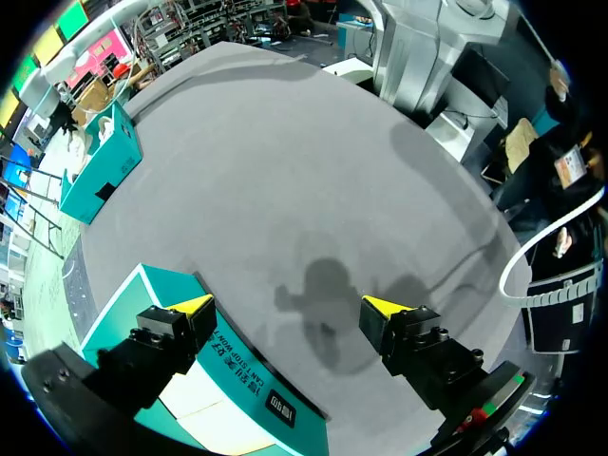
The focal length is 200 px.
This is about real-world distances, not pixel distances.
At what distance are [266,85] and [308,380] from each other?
708 mm

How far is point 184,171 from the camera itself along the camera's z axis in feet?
1.308

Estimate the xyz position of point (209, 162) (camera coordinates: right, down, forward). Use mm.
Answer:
(-195, -143, 399)

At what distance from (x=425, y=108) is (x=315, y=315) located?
0.926 m

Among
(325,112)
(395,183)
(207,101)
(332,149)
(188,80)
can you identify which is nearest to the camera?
(395,183)

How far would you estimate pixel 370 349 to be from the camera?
27.3 cm

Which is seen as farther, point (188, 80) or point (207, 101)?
point (188, 80)

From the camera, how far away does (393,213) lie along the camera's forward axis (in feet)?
1.116

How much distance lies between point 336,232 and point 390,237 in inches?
3.89

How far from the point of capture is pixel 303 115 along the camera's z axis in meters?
0.424

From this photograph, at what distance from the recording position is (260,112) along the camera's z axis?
43.7 cm

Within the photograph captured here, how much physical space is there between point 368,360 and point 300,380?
0.117 metres

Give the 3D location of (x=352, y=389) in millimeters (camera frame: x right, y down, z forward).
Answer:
(94, 275, 251)

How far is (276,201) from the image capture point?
360mm

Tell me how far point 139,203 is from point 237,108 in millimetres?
354

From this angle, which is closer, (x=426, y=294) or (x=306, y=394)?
(x=306, y=394)

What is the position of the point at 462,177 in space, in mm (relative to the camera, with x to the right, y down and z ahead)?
(399, -122, 355)

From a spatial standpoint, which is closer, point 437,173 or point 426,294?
point 426,294

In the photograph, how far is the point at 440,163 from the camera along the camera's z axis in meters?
0.367

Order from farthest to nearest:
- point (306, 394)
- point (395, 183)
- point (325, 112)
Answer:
point (325, 112), point (395, 183), point (306, 394)

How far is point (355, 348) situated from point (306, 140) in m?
0.409

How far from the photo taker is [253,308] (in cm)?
30.6

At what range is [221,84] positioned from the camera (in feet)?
1.658
